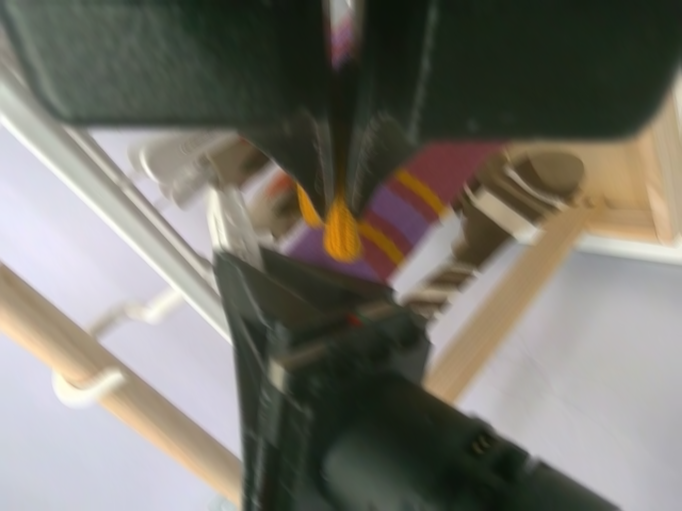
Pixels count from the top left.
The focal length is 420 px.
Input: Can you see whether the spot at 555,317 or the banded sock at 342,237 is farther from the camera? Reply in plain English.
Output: The spot at 555,317 is farther.
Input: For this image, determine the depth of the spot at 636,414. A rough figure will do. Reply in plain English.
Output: Depth: 48 cm.
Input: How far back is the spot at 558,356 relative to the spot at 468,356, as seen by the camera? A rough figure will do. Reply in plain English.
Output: I'd say 10 cm.
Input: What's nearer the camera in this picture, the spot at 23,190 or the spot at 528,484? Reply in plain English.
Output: The spot at 528,484, by the look of it.
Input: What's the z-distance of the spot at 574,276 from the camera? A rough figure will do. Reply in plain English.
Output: Around 67 cm.
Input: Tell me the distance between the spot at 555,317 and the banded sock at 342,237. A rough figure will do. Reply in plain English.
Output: Around 61 cm.
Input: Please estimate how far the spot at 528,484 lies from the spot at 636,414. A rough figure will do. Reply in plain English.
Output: Best guess: 47 cm.
